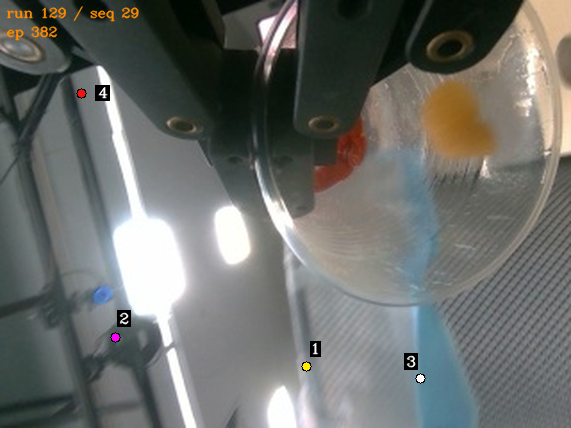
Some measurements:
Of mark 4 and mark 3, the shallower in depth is mark 3.
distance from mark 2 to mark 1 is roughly 154.9 cm
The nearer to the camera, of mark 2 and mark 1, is mark 1.
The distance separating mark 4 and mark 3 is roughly 207.1 cm.
